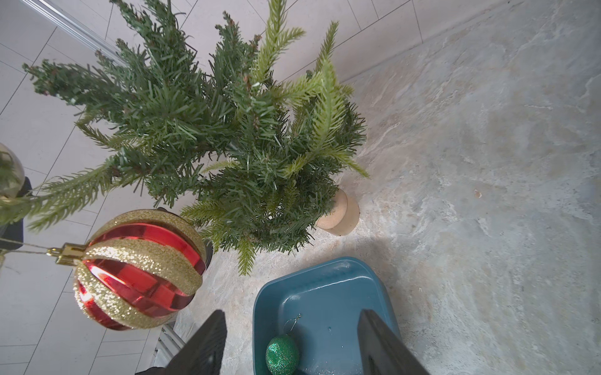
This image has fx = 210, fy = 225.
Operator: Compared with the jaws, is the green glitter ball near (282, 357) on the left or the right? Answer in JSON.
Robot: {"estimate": "left"}
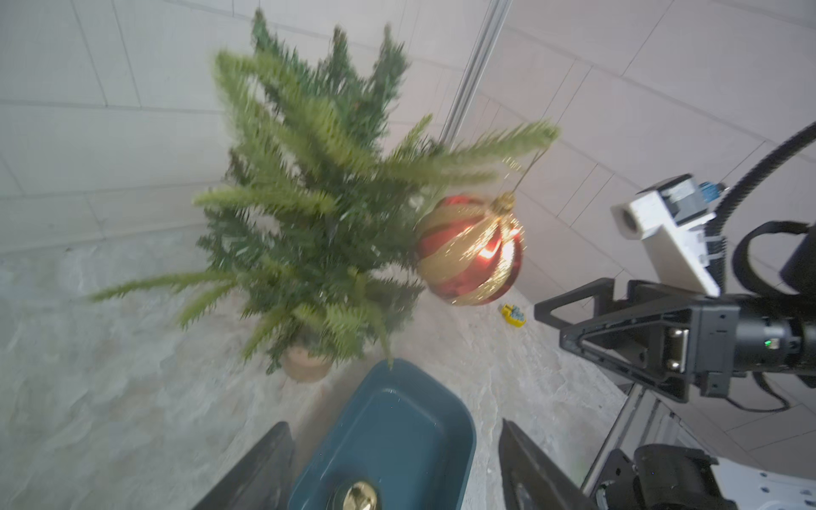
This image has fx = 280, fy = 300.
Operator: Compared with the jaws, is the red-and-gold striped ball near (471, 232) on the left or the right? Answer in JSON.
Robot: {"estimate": "right"}
